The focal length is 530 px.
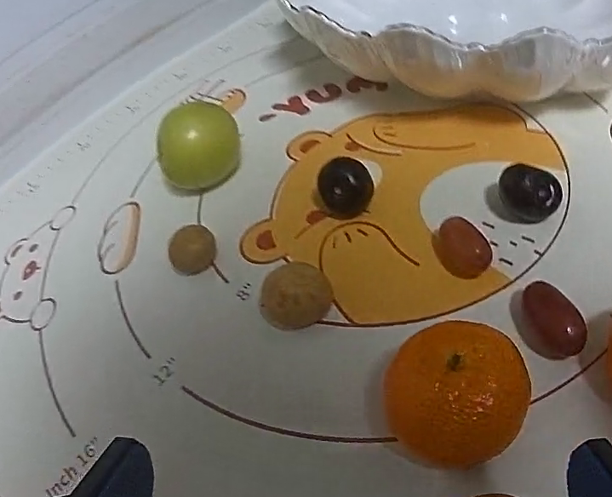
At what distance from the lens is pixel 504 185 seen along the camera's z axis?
0.724 ft

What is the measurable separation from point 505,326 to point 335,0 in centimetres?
29.8

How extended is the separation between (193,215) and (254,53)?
0.634 feet

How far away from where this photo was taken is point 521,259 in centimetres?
21.3

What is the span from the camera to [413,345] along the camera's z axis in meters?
0.16

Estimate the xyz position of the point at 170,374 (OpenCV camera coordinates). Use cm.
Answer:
(-5.9, 5.2, 21.4)

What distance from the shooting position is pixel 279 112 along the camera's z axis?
1.096 feet

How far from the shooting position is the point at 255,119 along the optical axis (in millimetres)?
335

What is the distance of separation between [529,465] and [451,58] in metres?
0.18

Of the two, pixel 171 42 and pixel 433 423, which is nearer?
pixel 433 423

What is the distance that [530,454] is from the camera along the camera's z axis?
15.6cm

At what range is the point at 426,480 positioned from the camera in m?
0.16

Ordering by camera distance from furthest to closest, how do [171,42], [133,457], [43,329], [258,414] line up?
[171,42]
[43,329]
[258,414]
[133,457]

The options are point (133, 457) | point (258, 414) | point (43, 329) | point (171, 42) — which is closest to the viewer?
point (133, 457)

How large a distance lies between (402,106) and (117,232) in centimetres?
18.5

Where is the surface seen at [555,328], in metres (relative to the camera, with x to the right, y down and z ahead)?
(0.089, 0.028, 0.171)

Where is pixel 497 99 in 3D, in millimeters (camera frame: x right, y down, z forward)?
(114, -93, 293)

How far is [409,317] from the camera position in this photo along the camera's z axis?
0.677 ft

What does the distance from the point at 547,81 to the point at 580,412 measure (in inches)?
6.52

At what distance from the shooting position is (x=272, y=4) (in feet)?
1.60

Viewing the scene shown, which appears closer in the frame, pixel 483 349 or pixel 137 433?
pixel 483 349

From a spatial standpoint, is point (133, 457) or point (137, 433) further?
point (137, 433)

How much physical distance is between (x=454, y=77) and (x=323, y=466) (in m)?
0.19
